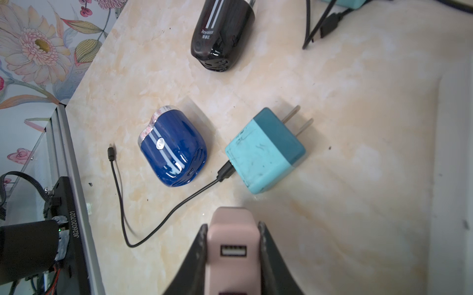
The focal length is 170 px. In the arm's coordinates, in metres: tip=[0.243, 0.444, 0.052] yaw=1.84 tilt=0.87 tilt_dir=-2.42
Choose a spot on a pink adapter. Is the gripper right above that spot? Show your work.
Pink adapter: at (231, 245)
Spot straight below the gripper: (232, 235)
Gap right in the image ≈ 0.009 m
Gap up in the image ≈ 0.000 m
Image right, in the arm's axes = (cos(yaw), sin(yaw)) = (cos(1.84), sin(1.84)) = (-0.266, 0.964)
Image up, in the arm's axes = (-sin(yaw), cos(yaw)) = (-0.964, -0.266)
Move = gap right · image right + gap up · image up = 0.009 · (-0.266, 0.964) + 0.000 · (-0.964, -0.266) = (-0.002, 0.009) m
Target = tip + move = (0.243, 0.444) + (-0.002, 0.009) = (0.241, 0.453) m
Distance to move = √((-0.002)² + 0.009²) = 0.009 m
Lined up (within 0.02 m)? 0.009 < 0.02, so yes
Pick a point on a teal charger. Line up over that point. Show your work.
Teal charger: at (266, 150)
Spot straight below the gripper: (232, 235)
Gap right in the image ≈ 0.020 m
Gap up in the image ≈ 0.047 m
Image right, in the arm's axes = (cos(yaw), sin(yaw)) = (cos(1.84), sin(1.84)) = (-0.266, 0.964)
Image up, in the arm's axes = (-sin(yaw), cos(yaw)) = (-0.964, -0.266)
Move = gap right · image right + gap up · image up = 0.020 · (-0.266, 0.964) + 0.047 · (-0.964, -0.266) = (-0.051, 0.007) m
Target = tip + move = (0.243, 0.444) + (-0.051, 0.007) = (0.192, 0.451) m
Distance to move = √((-0.051)² + 0.007²) = 0.051 m
Lined up before moving (within 0.02 m)? 0.051 ≥ 0.02, so no
